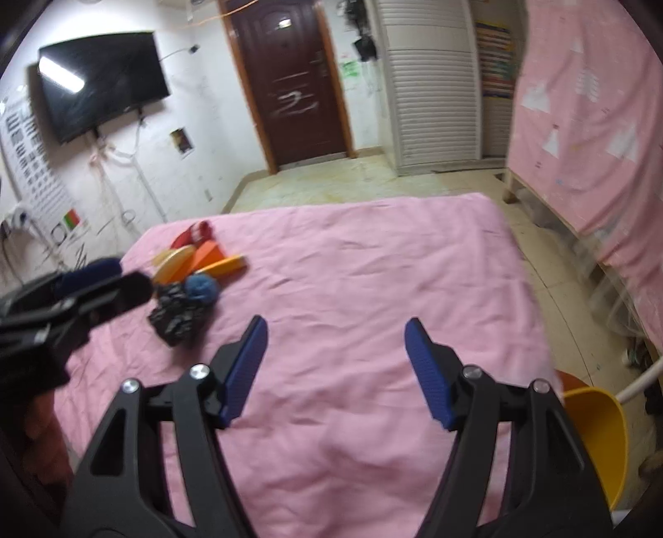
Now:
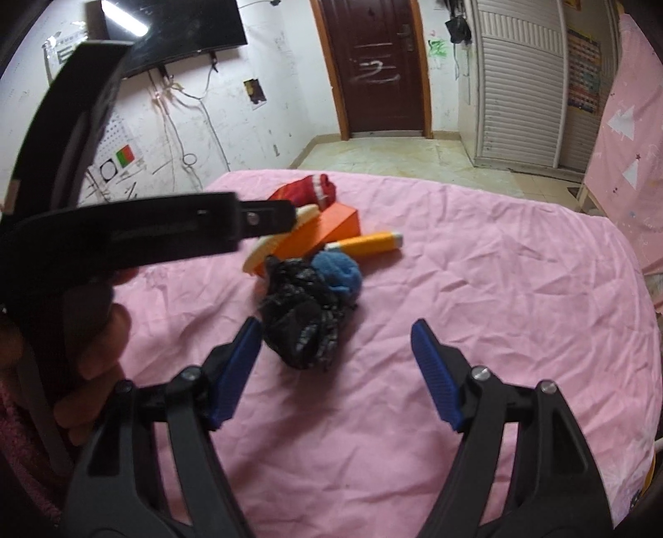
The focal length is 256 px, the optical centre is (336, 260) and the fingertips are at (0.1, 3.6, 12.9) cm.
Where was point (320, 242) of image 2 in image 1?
[192, 270]
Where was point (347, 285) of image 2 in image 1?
[204, 294]
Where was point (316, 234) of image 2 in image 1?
[191, 264]
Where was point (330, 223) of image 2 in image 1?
[199, 256]
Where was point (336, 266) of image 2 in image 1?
[195, 283]
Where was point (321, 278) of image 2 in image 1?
[188, 291]
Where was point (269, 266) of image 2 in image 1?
[156, 288]
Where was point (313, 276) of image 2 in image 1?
[181, 291]
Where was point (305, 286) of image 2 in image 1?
[175, 296]
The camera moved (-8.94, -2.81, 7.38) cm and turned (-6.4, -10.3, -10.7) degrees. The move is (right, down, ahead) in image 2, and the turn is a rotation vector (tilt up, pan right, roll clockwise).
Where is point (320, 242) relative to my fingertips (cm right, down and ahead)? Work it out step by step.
Match in image 1: (192, 270)
Lens distortion: too large to triangulate
Depth by eye ~ 18.1 cm
Right of the camera = (x - centre x) * depth / focal length = (320 - 336) * 18.1 / 256 = -1.1 cm
Down from the camera = (y - centre y) * depth / focal length = (242 - 260) * 18.1 / 256 = -1.3 cm
Offset = (right, down, depth) - fingertips = (-1.1, -1.3, 18.1) - (0.1, 3.6, 12.9) = (-1.2, -4.9, 5.2) cm
Would the fingertips close on that exact spot? no
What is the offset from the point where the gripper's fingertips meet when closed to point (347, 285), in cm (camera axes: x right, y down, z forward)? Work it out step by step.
Match in image 1: (204, 294)
Lens distortion: too large to triangulate
Depth by eye ~ 15.3 cm
Right of the camera = (x - centre x) * depth / focal length = (347 - 336) * 15.3 / 256 = 0.7 cm
Down from the camera = (y - centre y) * depth / focal length = (285 - 260) * 15.3 / 256 = 1.5 cm
Offset = (right, down, depth) - fingertips = (0.7, 1.5, 15.3) - (0.1, 3.6, 12.9) = (0.6, -2.1, 2.4) cm
Would the fingertips close on that exact spot? no
